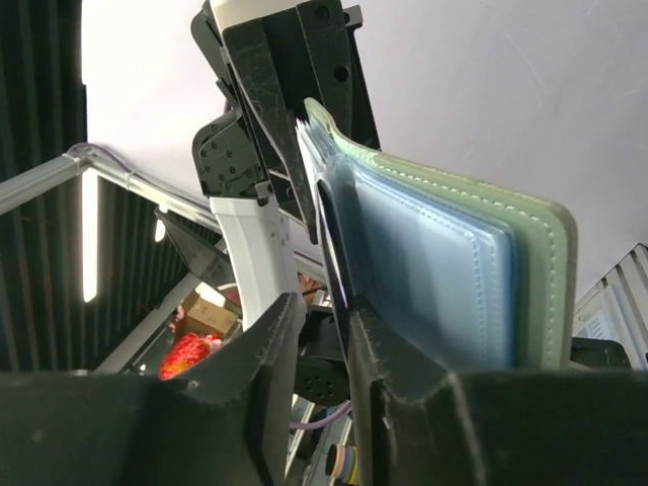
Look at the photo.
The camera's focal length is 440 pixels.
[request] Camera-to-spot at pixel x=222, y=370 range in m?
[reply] It's 0.081 m away.
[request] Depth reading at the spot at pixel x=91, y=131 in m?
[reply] Maybe 0.820 m.
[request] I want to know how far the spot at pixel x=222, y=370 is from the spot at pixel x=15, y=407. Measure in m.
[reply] It's about 0.050 m.
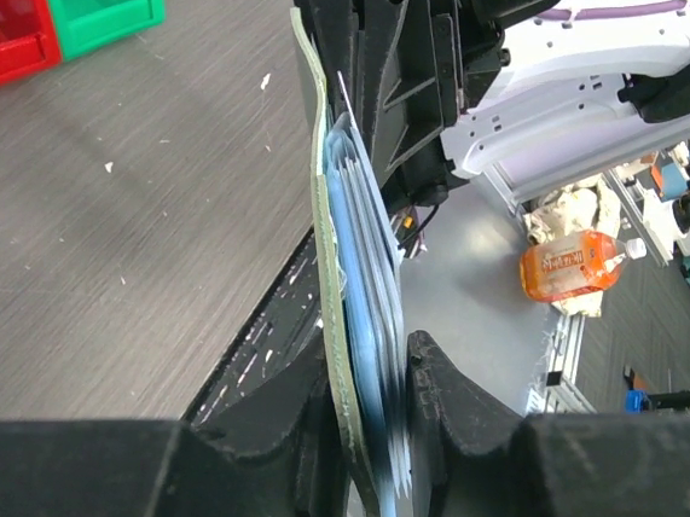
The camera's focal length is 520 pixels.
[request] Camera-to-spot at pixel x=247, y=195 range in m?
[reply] It's 0.582 m away.
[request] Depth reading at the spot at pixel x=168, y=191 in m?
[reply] Maybe 0.522 m.
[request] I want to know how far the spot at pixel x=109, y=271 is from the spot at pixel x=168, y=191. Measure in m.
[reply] It's about 0.100 m.
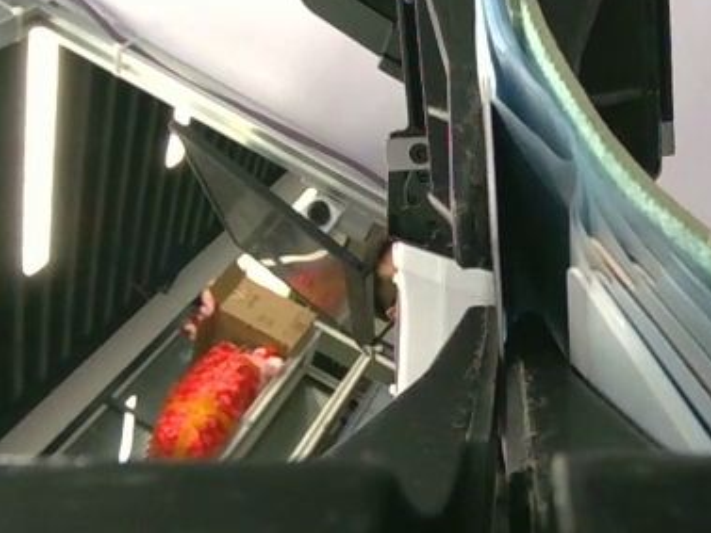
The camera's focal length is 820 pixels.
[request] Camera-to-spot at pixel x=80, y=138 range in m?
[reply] It's 3.471 m away.
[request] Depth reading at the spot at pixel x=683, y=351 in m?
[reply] Maybe 0.088 m.
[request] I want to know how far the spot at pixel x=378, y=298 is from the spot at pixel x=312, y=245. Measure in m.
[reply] It's about 0.093 m.
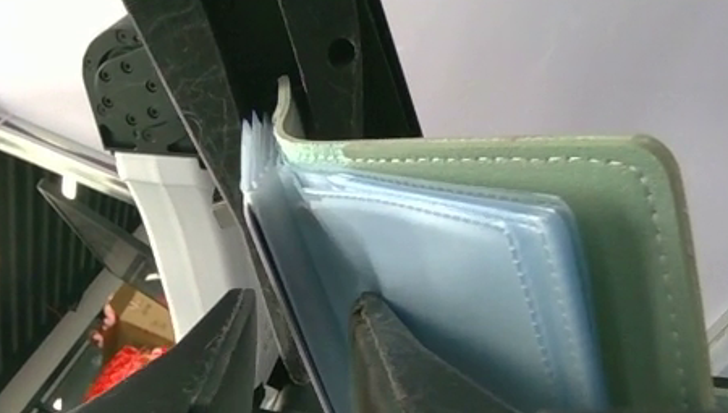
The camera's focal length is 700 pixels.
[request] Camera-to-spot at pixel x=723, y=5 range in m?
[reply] It's 0.562 m away.
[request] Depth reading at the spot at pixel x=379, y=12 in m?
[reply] Maybe 0.232 m.
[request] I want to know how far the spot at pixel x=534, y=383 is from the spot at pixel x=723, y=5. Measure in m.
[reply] It's about 0.537 m.
